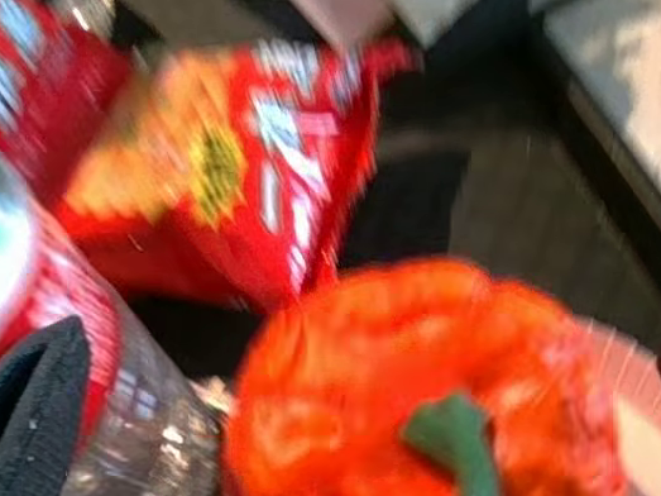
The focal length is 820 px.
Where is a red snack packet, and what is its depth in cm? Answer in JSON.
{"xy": [223, 172], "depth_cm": 19.5}
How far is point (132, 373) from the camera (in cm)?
16.3
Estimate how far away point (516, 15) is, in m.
0.25
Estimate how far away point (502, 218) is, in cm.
23.0
